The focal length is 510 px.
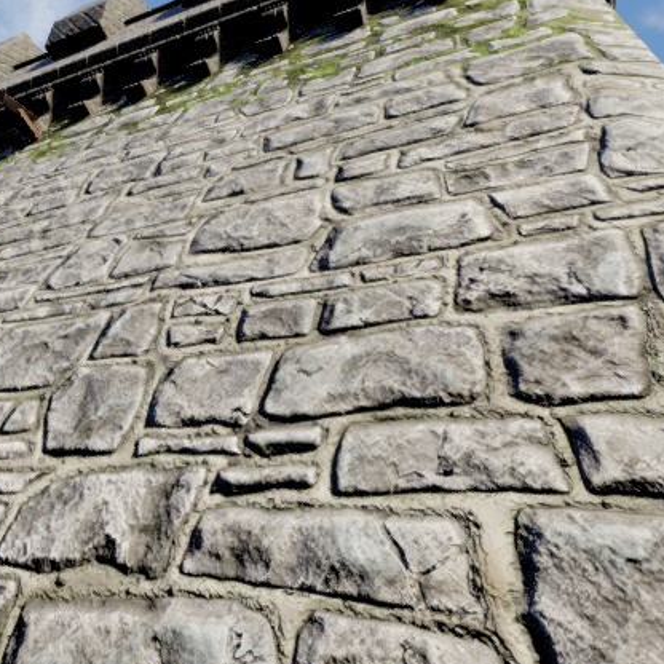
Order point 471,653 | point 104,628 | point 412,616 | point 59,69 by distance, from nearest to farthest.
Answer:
point 471,653
point 412,616
point 104,628
point 59,69

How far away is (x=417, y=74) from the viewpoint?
4116 mm

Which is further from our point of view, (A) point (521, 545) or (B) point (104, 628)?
(B) point (104, 628)

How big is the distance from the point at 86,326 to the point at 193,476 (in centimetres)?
145

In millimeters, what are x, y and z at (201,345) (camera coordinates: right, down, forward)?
(-642, 62, 2453)

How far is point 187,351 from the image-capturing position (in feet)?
8.04

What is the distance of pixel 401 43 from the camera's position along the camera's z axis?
479 cm

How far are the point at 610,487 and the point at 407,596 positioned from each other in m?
0.63

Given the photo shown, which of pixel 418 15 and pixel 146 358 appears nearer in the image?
pixel 146 358

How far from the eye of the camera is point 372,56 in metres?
4.79

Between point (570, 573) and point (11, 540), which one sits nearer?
point (570, 573)

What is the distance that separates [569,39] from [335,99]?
1747mm

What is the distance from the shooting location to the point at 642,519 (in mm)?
1434

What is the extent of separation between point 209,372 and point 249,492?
2.22 feet

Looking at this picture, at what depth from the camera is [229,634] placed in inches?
58.8

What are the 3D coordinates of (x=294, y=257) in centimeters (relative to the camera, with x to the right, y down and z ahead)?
(-21, -41, 276)

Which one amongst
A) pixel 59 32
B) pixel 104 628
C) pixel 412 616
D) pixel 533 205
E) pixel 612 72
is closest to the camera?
pixel 412 616

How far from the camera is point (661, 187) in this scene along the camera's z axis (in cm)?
232

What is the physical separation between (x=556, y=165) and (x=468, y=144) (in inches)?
23.2

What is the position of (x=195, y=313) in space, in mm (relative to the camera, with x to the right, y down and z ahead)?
(-733, -103, 2657)

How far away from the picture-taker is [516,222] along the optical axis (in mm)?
2428

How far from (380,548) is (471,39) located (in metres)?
4.27

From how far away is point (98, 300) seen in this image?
3.06m
